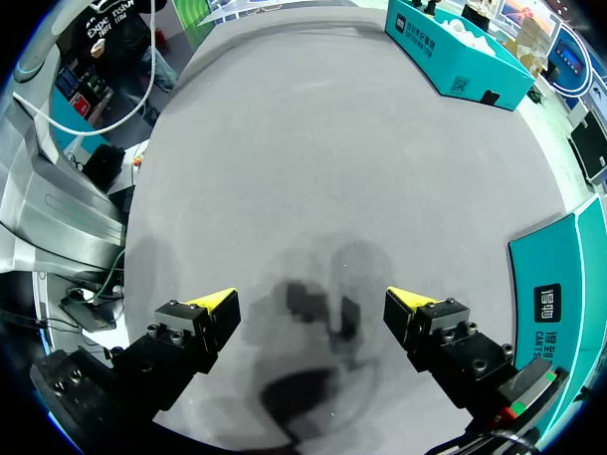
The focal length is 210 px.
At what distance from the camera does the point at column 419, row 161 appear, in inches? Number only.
10
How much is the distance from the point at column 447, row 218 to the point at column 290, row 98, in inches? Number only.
13
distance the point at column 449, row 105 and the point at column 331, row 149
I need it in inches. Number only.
11
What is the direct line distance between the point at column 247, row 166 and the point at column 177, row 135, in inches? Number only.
7
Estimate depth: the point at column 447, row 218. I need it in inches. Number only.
9
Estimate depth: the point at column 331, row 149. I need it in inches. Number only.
11
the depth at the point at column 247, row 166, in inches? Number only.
11
